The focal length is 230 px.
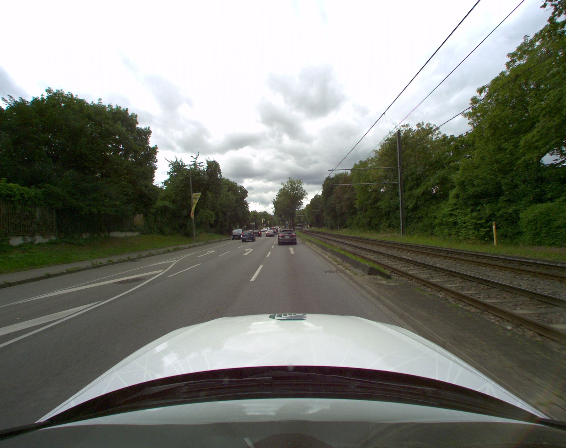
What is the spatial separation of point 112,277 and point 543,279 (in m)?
13.4

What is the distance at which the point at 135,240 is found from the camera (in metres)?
22.8

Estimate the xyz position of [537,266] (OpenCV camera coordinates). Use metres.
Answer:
(8.98, 1.47, 7.97)

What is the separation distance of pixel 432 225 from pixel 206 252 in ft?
66.6

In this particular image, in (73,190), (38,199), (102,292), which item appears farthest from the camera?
(73,190)

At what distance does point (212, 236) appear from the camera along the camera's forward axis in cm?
4556

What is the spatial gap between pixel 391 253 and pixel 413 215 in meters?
13.0

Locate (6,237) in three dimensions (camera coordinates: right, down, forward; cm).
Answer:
(-1497, 71, 1247)

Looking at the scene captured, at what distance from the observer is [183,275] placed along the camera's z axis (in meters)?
7.89

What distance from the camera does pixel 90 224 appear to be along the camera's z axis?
19.1 m

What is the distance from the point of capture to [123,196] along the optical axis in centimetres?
2088

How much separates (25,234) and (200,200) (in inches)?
805

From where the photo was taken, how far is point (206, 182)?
116ft

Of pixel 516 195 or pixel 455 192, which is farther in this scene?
pixel 455 192

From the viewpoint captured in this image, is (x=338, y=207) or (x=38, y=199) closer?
(x=38, y=199)

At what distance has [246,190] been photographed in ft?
207

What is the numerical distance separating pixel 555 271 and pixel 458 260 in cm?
275

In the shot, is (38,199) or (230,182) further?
(230,182)

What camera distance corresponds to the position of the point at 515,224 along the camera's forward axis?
43.0 feet

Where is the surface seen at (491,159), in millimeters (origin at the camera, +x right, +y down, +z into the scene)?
(14031, -4302, 15373)

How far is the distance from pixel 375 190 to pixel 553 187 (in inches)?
872

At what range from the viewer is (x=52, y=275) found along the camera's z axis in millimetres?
9563

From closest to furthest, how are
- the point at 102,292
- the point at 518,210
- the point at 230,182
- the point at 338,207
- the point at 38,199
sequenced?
the point at 102,292 → the point at 518,210 → the point at 38,199 → the point at 338,207 → the point at 230,182
